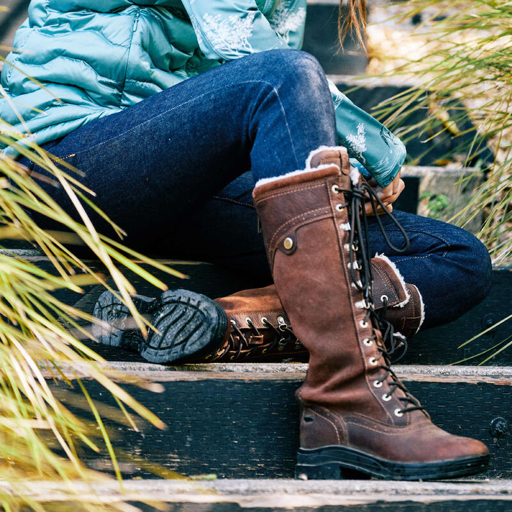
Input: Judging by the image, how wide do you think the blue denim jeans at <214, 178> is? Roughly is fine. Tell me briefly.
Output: Approximately 1ft.
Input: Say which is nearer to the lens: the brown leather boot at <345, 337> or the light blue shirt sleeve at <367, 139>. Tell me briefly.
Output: The brown leather boot, by the look of it.
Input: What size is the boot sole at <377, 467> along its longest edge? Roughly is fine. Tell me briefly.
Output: Best guess, 1ft.
